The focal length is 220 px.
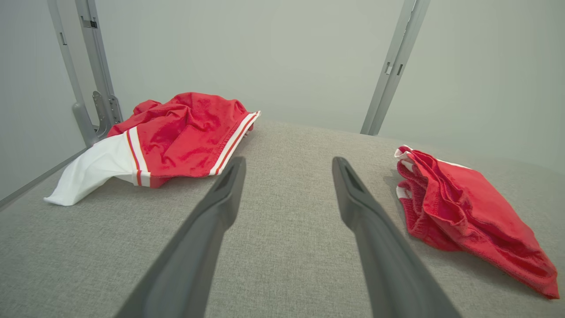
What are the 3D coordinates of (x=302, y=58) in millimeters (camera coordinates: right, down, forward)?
(55, -262, 593)

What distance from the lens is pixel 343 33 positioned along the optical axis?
1.796 ft

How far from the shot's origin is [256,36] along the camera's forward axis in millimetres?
584

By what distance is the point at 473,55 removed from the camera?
554 millimetres

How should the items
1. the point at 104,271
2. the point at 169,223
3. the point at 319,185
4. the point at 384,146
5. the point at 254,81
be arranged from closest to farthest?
the point at 104,271, the point at 169,223, the point at 319,185, the point at 384,146, the point at 254,81

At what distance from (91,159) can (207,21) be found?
1.605 feet

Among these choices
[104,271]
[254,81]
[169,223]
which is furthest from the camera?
[254,81]

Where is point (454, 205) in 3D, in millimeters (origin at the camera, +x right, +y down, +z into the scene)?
(177, 54, 217)

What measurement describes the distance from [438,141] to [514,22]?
0.359 meters

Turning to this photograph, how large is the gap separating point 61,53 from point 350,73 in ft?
2.724

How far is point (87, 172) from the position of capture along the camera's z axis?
239 mm

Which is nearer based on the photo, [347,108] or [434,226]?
[434,226]

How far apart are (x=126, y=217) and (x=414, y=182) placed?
343mm

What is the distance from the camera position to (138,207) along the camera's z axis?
233 mm

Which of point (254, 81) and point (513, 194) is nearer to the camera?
point (513, 194)

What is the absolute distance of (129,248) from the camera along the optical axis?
0.641 ft

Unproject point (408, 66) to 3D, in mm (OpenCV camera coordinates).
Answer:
(343, -237, 579)

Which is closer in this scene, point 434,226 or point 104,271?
point 104,271

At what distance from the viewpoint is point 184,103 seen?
377 mm

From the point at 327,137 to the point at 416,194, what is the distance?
0.194 m

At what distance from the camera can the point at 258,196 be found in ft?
0.880

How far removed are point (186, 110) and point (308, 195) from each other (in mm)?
235

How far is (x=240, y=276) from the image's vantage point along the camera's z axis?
19.0 centimetres
